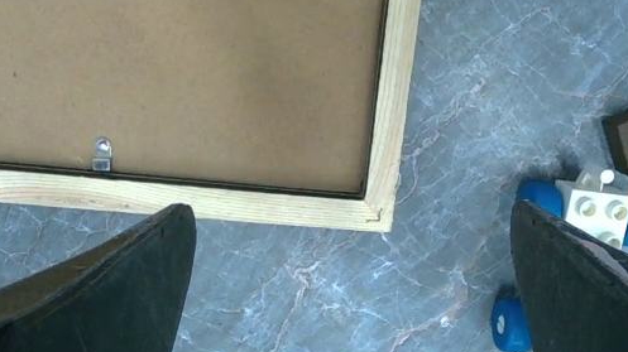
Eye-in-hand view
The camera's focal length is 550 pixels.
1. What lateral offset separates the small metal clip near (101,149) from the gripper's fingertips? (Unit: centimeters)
left: 11.6 centimeters
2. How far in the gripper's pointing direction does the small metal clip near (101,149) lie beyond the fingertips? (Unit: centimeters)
8.1 centimeters
